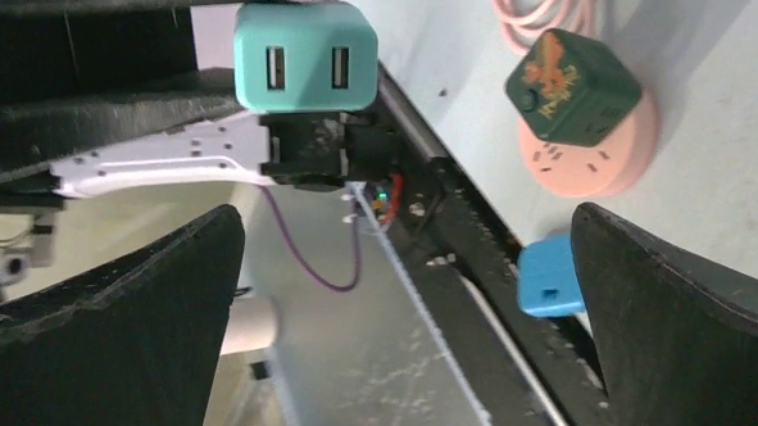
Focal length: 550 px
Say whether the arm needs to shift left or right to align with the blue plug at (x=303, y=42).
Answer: left
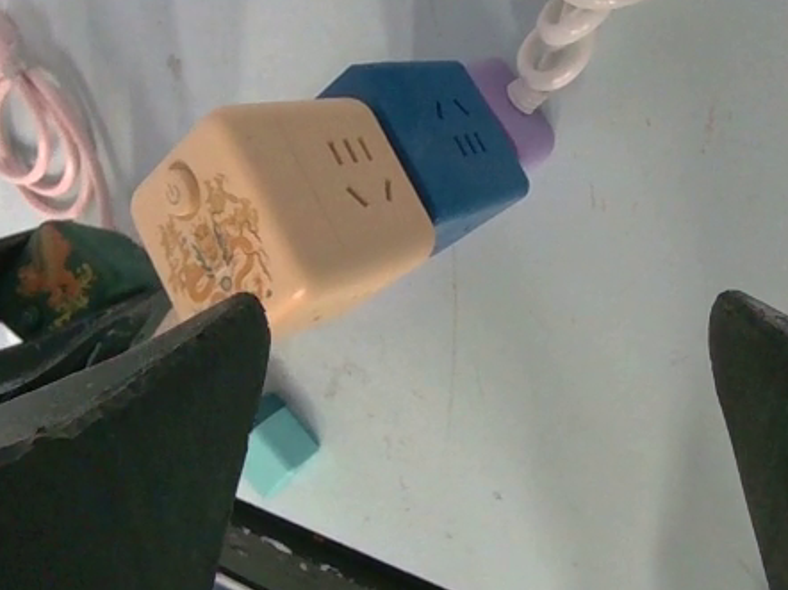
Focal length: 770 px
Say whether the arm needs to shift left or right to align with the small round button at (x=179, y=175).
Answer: left
